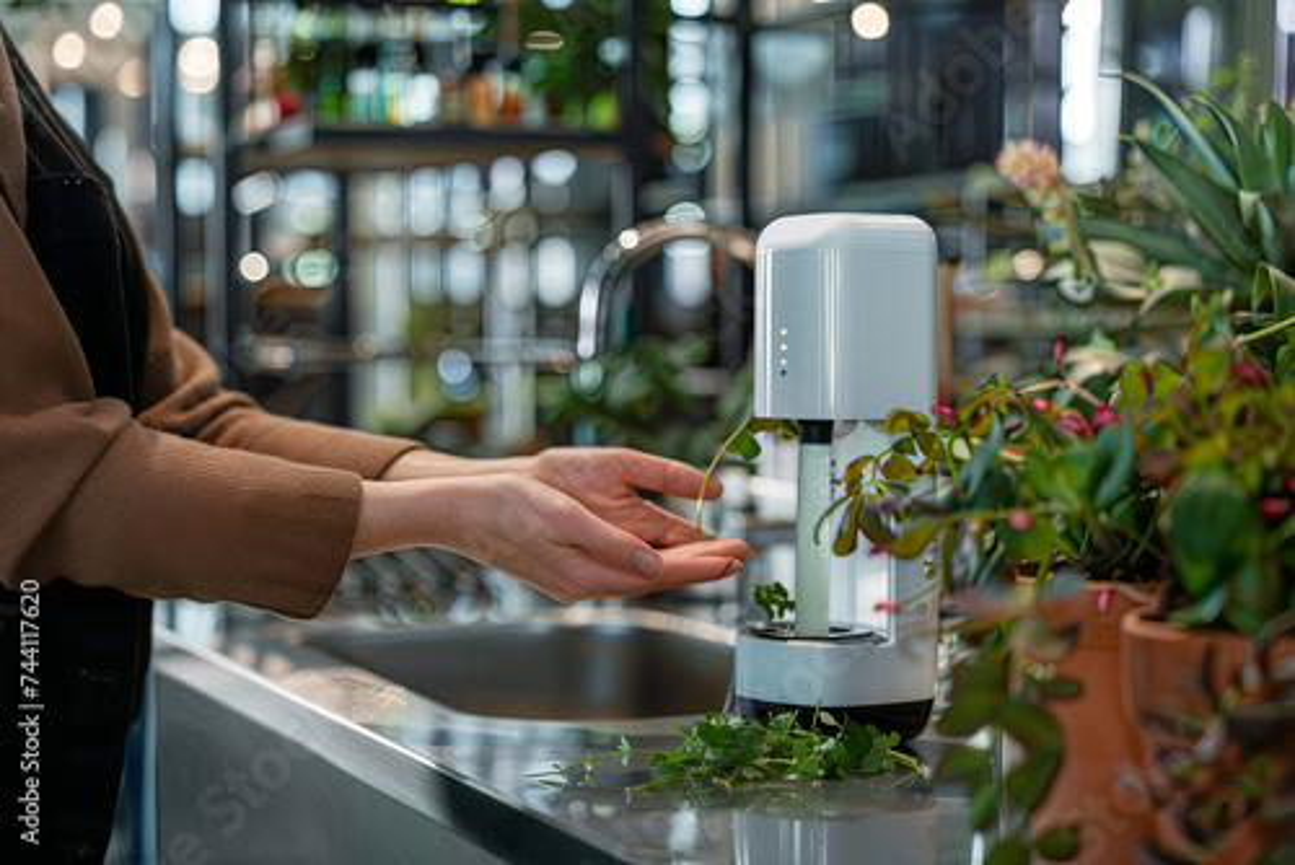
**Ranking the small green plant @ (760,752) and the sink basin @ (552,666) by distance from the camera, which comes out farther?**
sink basin

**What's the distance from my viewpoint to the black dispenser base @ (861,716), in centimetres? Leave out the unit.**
134.2

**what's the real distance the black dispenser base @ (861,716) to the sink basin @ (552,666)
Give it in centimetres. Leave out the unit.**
58.2

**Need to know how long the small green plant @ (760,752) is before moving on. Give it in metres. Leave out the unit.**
0.181

